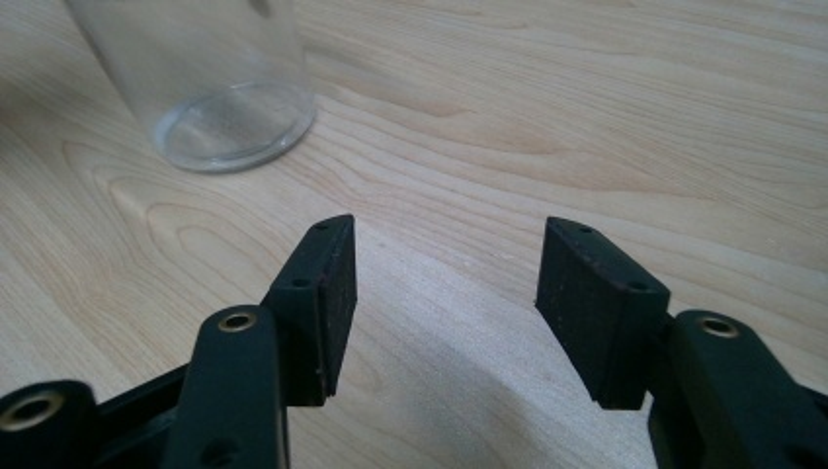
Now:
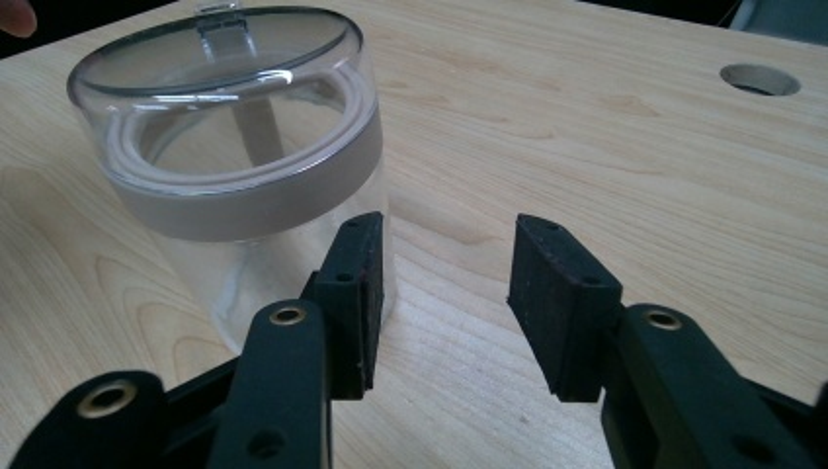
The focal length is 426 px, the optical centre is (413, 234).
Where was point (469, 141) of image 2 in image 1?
[443, 32]
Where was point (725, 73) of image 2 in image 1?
out of view
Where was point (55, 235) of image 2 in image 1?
[17, 125]
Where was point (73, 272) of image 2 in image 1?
[39, 155]
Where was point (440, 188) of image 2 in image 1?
[413, 72]
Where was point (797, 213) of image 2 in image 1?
[763, 82]
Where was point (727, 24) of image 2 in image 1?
out of view
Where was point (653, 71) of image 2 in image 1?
out of view
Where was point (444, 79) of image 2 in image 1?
out of view
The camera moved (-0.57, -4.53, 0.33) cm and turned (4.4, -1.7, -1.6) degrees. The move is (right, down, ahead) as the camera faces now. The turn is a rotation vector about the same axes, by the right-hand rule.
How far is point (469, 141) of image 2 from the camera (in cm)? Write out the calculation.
In image 1: (443, 32)
Lens distortion: small
With the camera's turn undone = (443, 32) rotated by (-4.4, 1.7, 1.6) degrees = (460, 71)
Disparity in y = 71 − 141 = -70 px
Pixels from centre = 71 − 234 = -163 px
Depth = (focal length × move down − pixels from centre × move ahead) / disparity = (426 × (-4.53) − (-163) × 0.33) / (-70) = (-1929.78 − (-53.79)) / (-70) = -1875.99 / (-70) = 26.8 cm
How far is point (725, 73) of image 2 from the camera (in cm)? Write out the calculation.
In image 1: out of view, so can't triangulate
Depth by eye ≈ 31.0 cm
